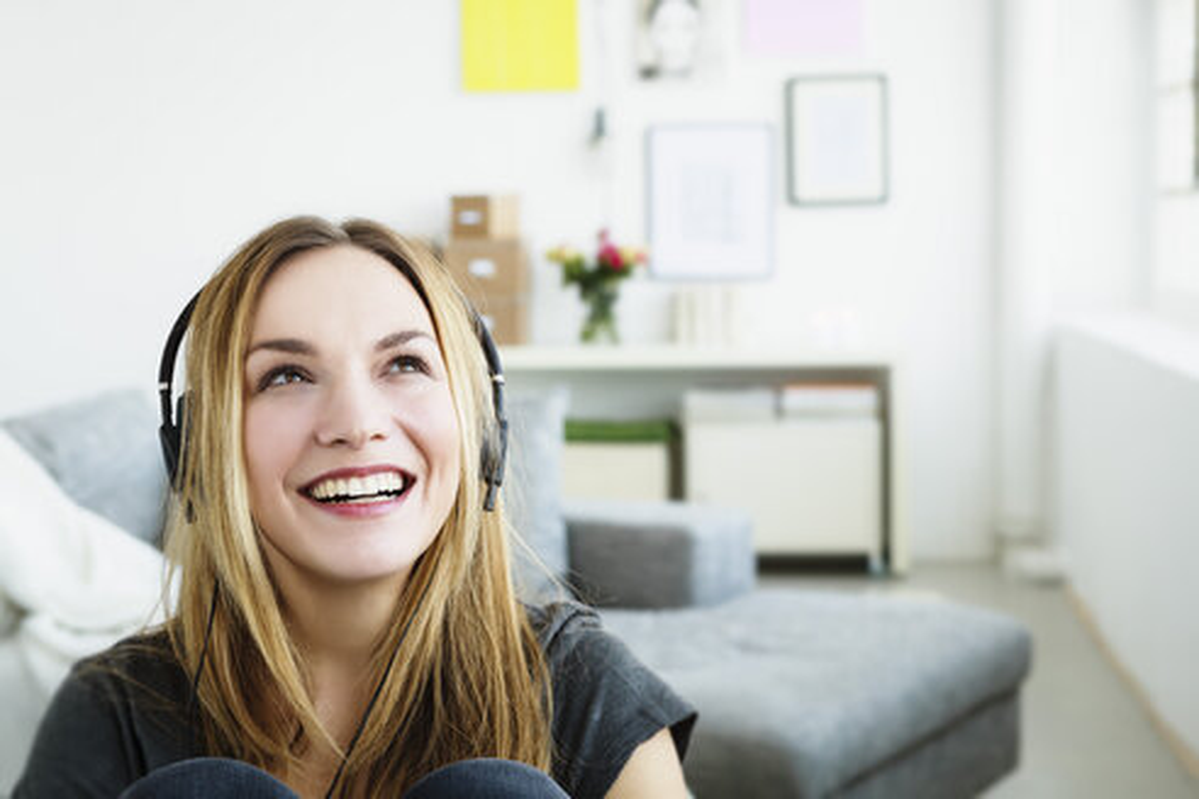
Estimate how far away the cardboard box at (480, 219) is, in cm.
468.4
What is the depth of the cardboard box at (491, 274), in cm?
467.2
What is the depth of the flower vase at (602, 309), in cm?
476.2
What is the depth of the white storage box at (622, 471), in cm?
464.5
